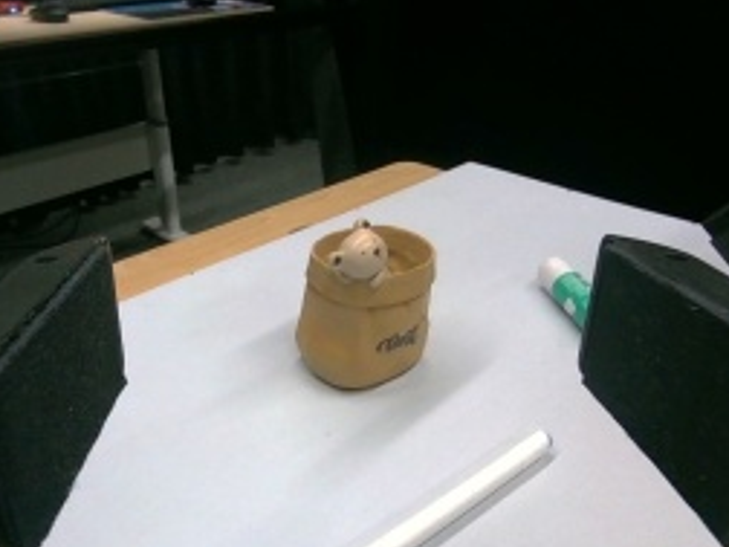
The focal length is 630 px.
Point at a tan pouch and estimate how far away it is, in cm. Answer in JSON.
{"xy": [368, 325], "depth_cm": 36.1}
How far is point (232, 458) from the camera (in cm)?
33.9
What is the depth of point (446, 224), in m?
0.604
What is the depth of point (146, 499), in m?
0.316
